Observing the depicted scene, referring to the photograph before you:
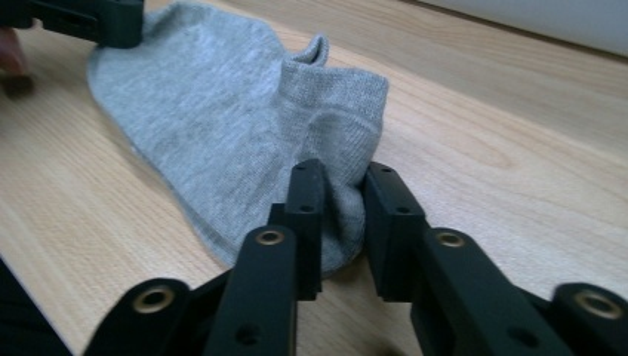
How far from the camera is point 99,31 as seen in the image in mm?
152

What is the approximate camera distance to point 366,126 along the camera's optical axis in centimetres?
9.4

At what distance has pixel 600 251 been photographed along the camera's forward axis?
9.5cm

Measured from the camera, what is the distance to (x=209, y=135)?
12.6 centimetres

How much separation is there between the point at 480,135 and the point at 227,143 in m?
0.095

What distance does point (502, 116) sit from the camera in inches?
4.86

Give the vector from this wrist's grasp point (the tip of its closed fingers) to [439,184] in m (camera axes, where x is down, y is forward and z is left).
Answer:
(-0.004, 0.001, -0.036)

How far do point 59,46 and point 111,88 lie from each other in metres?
0.089

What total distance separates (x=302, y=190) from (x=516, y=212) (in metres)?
0.073

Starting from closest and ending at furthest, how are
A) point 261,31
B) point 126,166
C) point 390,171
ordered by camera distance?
point 390,171, point 126,166, point 261,31

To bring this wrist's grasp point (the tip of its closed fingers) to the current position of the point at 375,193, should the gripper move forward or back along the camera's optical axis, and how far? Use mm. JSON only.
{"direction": "back", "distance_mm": 29}

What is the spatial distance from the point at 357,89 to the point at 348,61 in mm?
62

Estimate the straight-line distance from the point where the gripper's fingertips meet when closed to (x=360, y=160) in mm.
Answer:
22

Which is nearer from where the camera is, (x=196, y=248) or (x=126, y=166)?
(x=196, y=248)

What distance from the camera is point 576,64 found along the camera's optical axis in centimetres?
13.0

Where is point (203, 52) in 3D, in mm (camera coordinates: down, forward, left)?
(-63, 162, 56)

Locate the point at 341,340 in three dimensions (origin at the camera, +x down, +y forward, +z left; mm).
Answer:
(48, 94, -8)

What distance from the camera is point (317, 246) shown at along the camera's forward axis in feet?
0.241

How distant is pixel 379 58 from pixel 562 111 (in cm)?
7.5

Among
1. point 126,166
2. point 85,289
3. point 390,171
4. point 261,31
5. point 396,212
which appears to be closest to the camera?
point 396,212

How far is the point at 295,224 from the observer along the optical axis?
0.238ft

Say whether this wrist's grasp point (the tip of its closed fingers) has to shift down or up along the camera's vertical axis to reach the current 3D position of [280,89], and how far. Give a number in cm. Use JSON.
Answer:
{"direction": "up", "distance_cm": 3.6}

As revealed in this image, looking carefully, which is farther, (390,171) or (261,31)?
(261,31)

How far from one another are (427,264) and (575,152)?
0.087 m

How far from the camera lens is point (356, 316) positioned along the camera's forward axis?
97mm

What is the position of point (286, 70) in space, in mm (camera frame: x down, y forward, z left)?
(-34, 102, 8)

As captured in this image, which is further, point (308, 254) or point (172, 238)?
point (172, 238)
